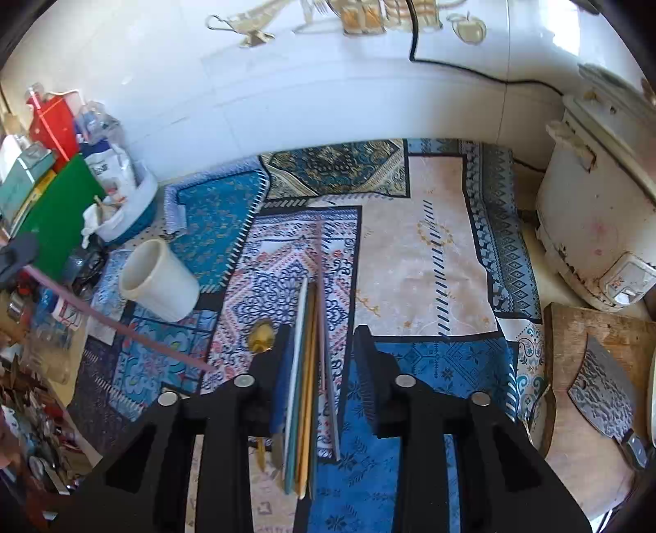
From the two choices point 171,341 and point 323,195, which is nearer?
point 171,341

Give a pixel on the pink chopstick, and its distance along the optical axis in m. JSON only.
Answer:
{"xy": [115, 320], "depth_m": 0.349}

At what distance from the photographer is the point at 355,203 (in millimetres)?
367

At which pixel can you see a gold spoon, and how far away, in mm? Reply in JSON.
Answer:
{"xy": [261, 336], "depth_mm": 284}

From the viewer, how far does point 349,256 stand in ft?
1.05

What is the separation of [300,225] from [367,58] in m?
0.27

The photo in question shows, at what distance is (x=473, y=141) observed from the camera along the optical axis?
11.83 inches

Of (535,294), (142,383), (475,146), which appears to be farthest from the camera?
(475,146)

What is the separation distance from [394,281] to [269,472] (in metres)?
0.26

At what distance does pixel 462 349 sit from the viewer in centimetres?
22.9

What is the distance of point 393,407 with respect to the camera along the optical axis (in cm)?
7.0

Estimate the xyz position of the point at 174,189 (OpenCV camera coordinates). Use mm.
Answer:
(-314, -175, 460)

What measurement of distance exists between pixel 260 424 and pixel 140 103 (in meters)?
0.55

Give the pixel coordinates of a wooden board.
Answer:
(574, 451)

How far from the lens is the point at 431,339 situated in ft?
0.80

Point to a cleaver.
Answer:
[603, 394]

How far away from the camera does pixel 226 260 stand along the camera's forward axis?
36.2 centimetres

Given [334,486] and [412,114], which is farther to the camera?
[412,114]

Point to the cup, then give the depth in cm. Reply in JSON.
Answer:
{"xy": [158, 283], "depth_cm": 26.0}

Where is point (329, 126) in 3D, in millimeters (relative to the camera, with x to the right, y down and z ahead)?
(14, -224, 346)

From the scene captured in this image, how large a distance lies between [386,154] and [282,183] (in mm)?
190

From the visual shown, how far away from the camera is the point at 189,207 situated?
0.47 m
